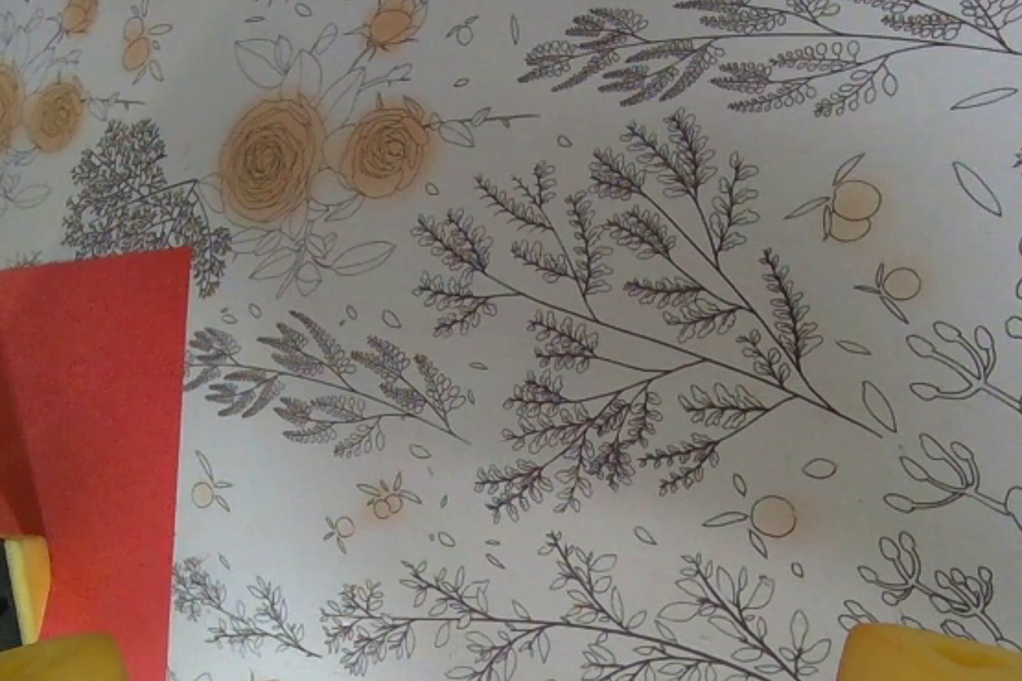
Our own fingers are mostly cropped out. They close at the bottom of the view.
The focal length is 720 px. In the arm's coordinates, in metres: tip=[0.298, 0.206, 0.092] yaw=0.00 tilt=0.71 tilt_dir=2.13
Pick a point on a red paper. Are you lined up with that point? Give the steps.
Red paper: at (34, 380)
Going straight down, the gripper lands at: (624, 593)
Gap right in the picture ≈ -0.209 m
Gap up in the picture ≈ 0.067 m
Picture right, in the arm's axes = (cos(yaw), sin(yaw)) = (cos(0.00), sin(0.00)) = (1.000, 0.000)
Picture up, in the arm's axes = (-sin(yaw), cos(yaw)) = (0.000, 1.000)
Move = gap right · picture right + gap up · picture up = -0.209 · (1.000, 0.000) + 0.067 · (0.000, 1.000) = (-0.209, 0.067) m
Target = tip + move = (0.298, 0.206) + (-0.209, 0.067) = (0.089, 0.273) m
Distance to move = √((-0.209)² + 0.067²) = 0.219 m
Lined up (within 0.02 m)? 0.219 ≥ 0.02, so no
